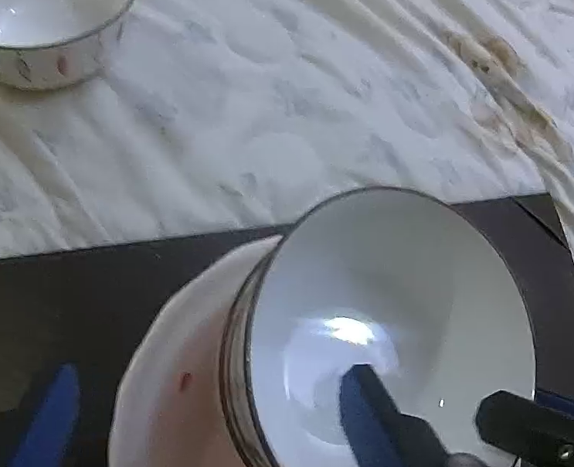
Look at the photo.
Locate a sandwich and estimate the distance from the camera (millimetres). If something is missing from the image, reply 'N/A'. N/A
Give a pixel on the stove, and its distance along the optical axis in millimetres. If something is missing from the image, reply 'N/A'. N/A
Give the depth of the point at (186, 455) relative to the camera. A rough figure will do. 177 millimetres
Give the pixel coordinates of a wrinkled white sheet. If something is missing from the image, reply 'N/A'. (320, 22)
